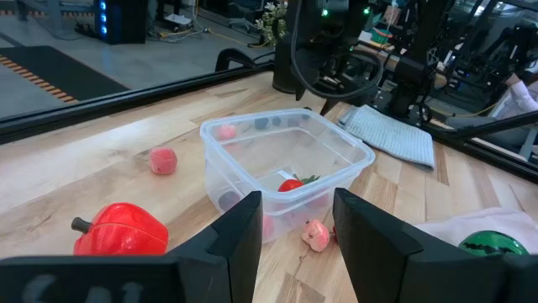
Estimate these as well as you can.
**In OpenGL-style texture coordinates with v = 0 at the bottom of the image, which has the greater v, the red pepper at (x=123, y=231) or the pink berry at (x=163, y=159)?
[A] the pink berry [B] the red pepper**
A

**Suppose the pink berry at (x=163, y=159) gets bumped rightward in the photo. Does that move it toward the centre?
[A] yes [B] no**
A

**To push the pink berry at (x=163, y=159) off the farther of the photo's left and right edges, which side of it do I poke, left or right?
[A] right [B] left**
B

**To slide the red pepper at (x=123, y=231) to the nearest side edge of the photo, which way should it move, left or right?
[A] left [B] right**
A

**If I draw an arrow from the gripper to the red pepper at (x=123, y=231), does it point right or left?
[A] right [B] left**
B

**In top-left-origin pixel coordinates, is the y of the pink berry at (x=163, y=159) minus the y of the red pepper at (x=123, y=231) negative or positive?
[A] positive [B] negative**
B

